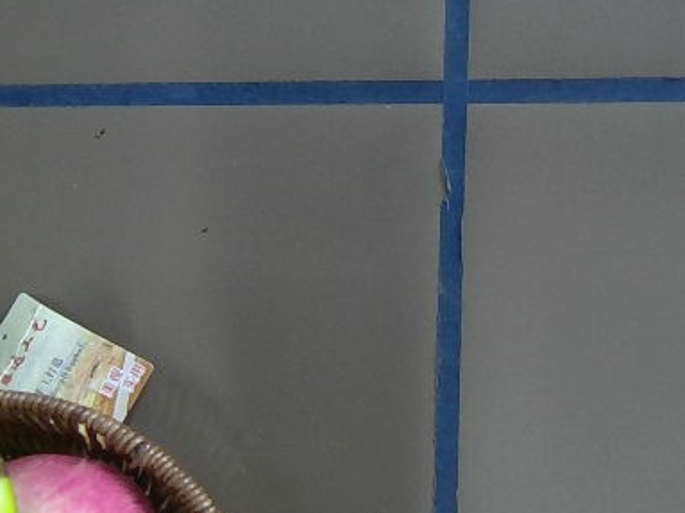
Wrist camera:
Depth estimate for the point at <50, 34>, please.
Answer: 0.391 m
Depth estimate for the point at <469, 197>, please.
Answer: 0.346 m
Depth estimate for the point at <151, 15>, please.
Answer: 0.379 m
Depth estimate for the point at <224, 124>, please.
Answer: 0.371 m
